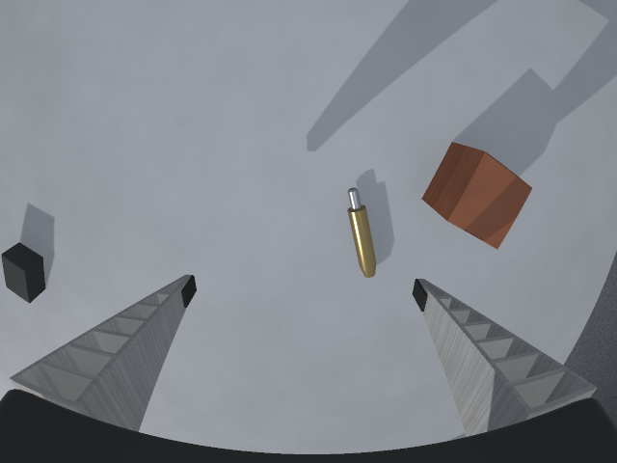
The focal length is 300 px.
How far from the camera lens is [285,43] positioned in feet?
0.430

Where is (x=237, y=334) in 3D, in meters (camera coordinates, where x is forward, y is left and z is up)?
(0.199, 0.049, -0.071)

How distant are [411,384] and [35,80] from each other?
0.365 meters

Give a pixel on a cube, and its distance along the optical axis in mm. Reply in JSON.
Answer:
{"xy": [476, 193], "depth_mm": 123}

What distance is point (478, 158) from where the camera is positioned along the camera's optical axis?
120 mm

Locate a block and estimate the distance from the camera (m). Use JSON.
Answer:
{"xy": [23, 272], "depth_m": 0.155}

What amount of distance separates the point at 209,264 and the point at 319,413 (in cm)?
16.7

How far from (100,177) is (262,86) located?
113mm

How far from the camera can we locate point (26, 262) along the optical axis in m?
0.161

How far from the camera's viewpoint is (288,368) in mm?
212

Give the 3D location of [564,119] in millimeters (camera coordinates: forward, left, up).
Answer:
(140, -168, 74)

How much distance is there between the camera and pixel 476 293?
0.619 ft

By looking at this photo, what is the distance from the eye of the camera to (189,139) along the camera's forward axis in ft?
0.488

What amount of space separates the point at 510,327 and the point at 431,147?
16.7 centimetres

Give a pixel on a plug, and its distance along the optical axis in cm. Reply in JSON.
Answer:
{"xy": [362, 233], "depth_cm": 15.9}

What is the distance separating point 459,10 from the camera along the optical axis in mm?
120

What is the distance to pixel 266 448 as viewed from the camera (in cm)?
26.5

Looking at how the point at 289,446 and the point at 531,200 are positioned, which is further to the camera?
the point at 289,446

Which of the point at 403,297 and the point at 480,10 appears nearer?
the point at 480,10
